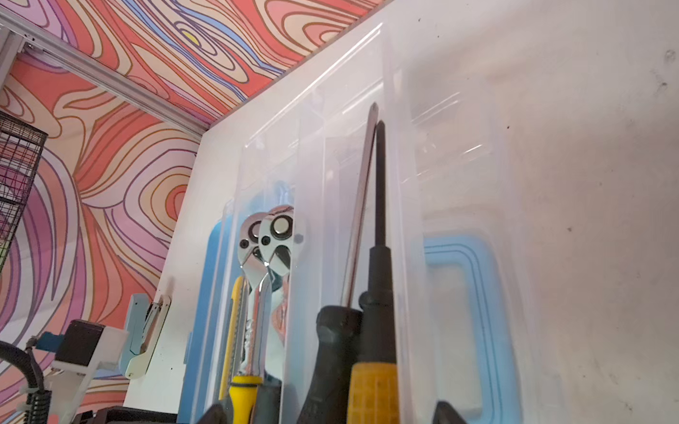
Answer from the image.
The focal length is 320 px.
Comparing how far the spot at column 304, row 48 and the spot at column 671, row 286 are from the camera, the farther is the spot at column 304, row 48.
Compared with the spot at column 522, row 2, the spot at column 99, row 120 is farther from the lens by 17.3 inches.
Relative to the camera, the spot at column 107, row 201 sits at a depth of 27.7 inches.
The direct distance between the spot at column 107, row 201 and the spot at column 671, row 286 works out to 34.3 inches.
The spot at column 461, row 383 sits 7.8 inches from the camera.
